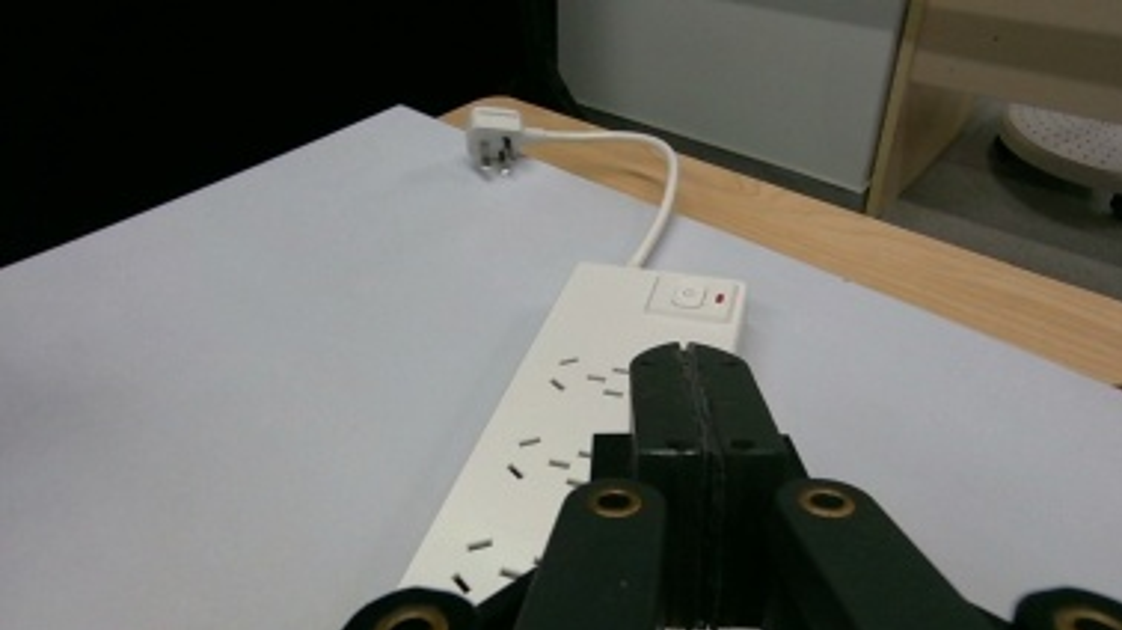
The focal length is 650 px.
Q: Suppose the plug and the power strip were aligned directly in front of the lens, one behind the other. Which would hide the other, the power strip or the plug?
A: the power strip
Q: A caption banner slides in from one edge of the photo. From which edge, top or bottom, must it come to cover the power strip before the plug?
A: bottom
